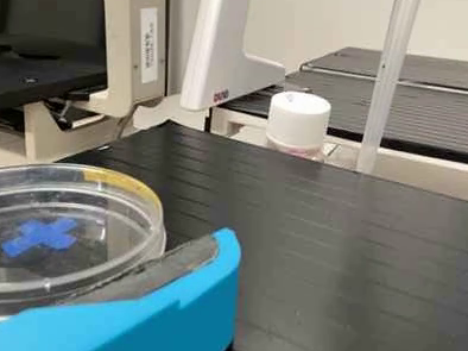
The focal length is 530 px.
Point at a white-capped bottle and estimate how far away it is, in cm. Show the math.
Position in the image: (299, 120)
Edge pixels: (291, 154), (303, 92)
Apparent span = sqrt((303 - 291)**2 + (154 - 92)**2) = 63 px
Physical span ~ 4.6 cm
Distance = focal length * physical span / apparent span = 530 * 4.6 / 63 = 38.7 cm
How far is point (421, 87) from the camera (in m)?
0.636
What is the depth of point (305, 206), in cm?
29.1
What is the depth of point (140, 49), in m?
0.405
